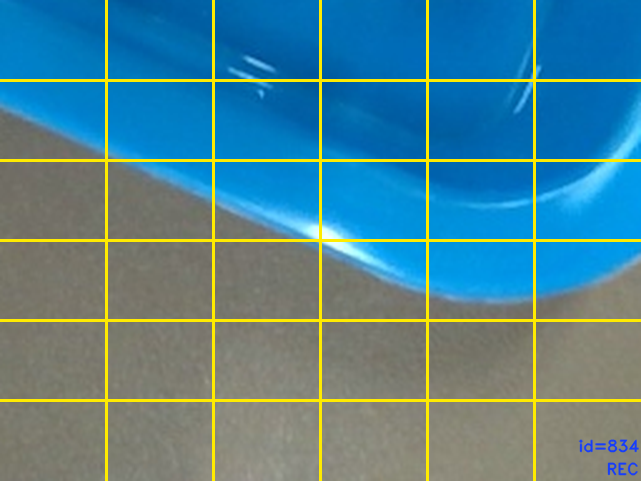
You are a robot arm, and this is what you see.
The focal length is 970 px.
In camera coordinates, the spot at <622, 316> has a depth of 17.3 centimeters.
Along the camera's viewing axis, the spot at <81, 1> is 15.4 centimeters out.
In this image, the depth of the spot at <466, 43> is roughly 16.4 centimeters.
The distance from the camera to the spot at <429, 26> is 16.4 centimeters.
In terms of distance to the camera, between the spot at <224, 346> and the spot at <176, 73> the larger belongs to the spot at <224, 346>.
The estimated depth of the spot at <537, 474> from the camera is 17.1 centimeters.
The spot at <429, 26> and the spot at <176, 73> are 5.0 centimeters apart.
